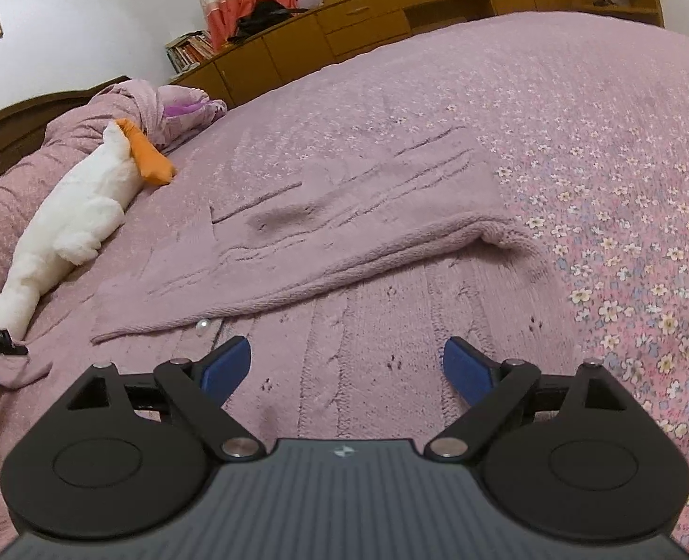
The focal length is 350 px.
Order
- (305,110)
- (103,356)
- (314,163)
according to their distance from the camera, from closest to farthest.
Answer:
(103,356)
(314,163)
(305,110)

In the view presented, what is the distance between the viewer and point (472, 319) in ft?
0.544

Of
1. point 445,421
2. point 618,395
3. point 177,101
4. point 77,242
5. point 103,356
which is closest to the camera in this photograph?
point 618,395

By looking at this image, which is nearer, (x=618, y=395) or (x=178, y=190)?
(x=618, y=395)

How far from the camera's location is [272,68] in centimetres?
203.0

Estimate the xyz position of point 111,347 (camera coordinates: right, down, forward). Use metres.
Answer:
(-0.222, 0.068, 0.281)

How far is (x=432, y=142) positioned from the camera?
303mm

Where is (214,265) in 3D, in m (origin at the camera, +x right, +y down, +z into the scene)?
(-0.120, -0.013, 0.312)

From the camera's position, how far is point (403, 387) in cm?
15.4

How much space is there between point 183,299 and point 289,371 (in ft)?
0.491

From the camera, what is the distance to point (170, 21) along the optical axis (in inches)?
79.28

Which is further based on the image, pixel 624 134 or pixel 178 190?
pixel 178 190

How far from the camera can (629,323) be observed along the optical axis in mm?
126

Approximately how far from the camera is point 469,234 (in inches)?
7.75

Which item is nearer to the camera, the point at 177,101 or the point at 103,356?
the point at 103,356

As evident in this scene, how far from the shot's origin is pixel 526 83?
379mm

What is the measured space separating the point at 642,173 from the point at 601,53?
42.5 centimetres

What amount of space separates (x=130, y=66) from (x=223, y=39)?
2.308ft

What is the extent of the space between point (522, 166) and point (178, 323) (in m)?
0.302

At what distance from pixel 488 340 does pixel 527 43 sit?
731mm

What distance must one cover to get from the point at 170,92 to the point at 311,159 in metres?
1.224

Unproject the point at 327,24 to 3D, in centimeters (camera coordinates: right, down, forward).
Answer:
(-11.2, -163.2, 184.0)

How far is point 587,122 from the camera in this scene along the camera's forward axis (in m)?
0.261
